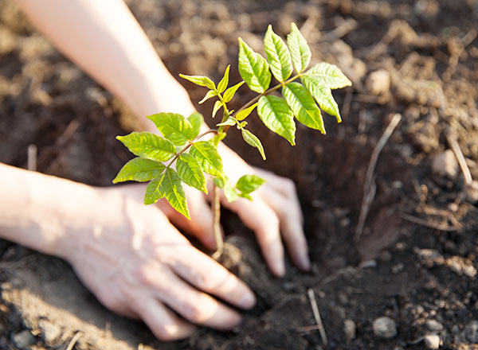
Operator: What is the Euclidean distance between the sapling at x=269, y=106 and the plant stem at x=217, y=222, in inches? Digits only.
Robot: 6.9
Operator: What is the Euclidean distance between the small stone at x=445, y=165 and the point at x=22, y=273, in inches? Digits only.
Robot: 16.1
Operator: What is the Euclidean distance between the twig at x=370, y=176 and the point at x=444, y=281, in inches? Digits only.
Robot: 5.4
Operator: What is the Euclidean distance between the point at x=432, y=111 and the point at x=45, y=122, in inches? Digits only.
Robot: 16.8
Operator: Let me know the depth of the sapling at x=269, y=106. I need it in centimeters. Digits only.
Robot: 49.0
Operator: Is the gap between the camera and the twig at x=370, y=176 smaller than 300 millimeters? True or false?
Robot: False
